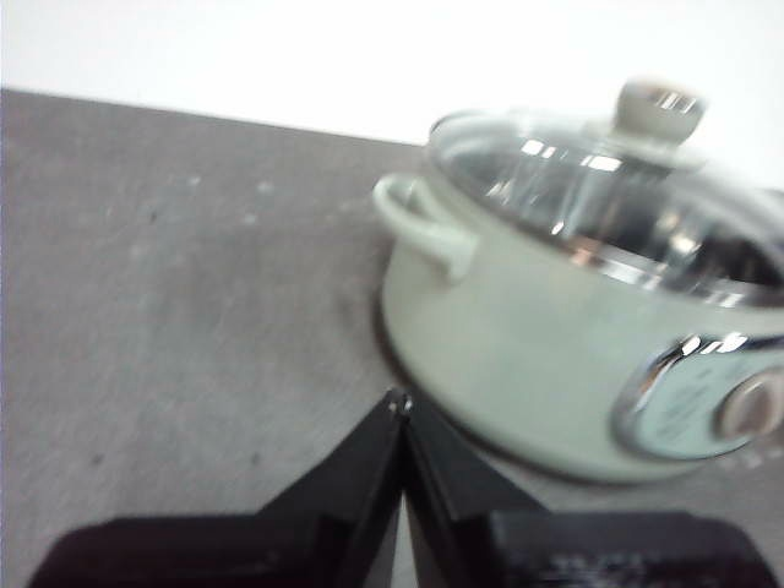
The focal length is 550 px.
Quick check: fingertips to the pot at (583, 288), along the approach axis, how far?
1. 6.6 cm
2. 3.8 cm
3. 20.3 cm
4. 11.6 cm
4
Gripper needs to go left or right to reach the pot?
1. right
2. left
1
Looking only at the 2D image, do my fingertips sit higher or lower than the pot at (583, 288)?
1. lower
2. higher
1
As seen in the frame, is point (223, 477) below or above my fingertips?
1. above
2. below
2
